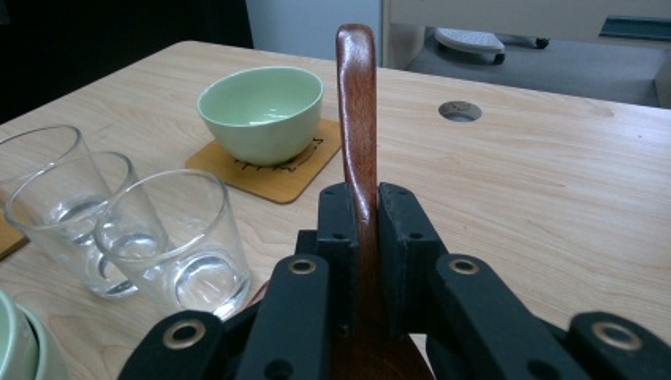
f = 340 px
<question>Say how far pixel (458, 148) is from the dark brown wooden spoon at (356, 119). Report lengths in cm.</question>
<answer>approx. 27.7 centimetres</answer>
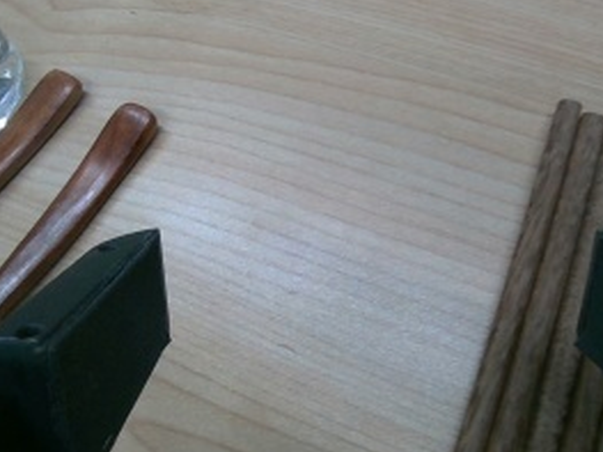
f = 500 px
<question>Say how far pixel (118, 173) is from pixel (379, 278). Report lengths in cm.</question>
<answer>approx. 8.9 centimetres</answer>
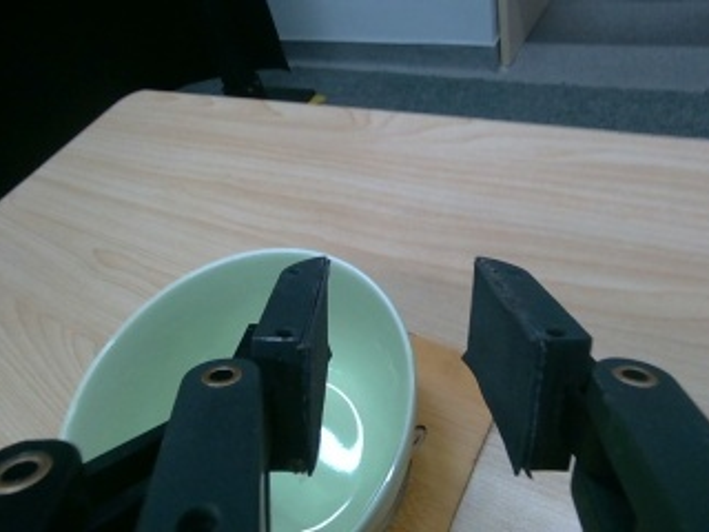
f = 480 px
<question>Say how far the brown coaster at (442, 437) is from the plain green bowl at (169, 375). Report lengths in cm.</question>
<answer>approx. 11.3 centimetres</answer>
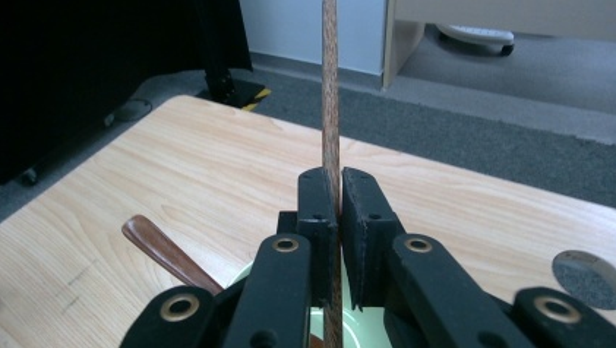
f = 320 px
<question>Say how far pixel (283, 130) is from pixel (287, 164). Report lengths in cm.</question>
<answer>approx. 6.4 centimetres</answer>
